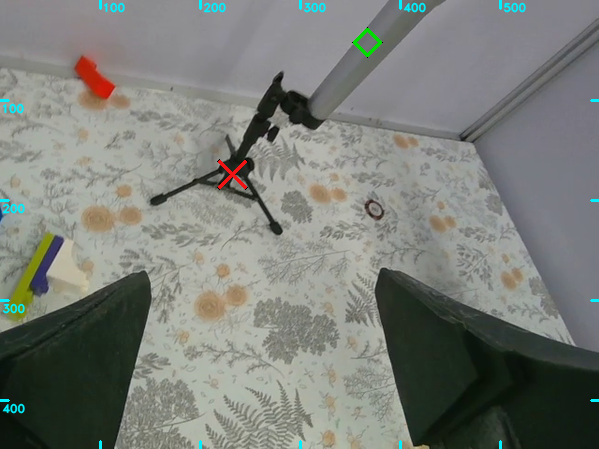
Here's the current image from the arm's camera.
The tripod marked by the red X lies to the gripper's left.
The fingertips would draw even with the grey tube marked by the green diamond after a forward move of 30.1 cm.
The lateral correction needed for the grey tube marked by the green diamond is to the right.
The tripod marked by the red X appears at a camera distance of 58.0 cm.
